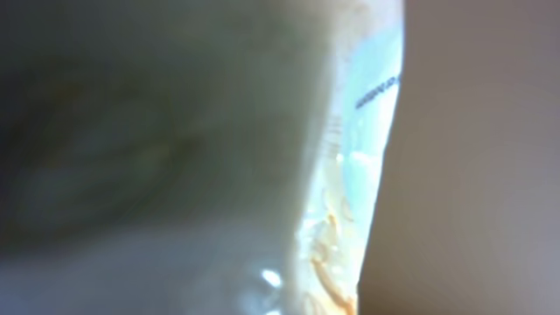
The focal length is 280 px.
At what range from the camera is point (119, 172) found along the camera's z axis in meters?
0.112

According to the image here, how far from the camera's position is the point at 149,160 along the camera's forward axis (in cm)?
11.5
